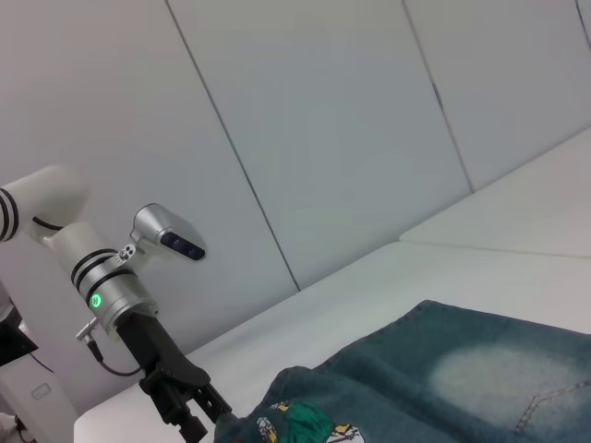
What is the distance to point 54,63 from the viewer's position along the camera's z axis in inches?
32.41

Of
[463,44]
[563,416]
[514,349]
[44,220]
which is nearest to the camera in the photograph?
[563,416]

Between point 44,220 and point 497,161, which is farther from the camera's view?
point 497,161

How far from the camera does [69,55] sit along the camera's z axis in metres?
0.830

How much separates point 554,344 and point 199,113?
626 millimetres

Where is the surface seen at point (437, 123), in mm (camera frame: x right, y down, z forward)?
(255, -186, 1048)

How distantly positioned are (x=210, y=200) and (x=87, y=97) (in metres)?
0.240

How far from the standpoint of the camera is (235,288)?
947 mm

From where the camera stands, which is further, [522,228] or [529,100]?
[529,100]

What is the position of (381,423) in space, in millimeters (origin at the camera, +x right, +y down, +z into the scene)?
(67, 166, 466)

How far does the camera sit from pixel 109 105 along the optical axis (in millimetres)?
854

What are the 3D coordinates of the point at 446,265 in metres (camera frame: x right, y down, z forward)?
(0.206, 0.060, 0.794)

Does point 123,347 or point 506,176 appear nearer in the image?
point 123,347

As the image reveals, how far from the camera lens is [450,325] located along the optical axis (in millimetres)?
611

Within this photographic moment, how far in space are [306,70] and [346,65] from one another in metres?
0.076

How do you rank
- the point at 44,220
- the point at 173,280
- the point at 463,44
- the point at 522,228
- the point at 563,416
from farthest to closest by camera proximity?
the point at 463,44, the point at 173,280, the point at 522,228, the point at 44,220, the point at 563,416

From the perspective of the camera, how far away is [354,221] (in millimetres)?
1011

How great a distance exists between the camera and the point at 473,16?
105.0cm

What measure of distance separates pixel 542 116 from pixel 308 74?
1.643 feet

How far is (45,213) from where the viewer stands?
0.646 metres

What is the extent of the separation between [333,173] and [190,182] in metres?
0.251

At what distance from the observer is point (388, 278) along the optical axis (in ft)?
2.759

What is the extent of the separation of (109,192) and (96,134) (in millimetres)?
89
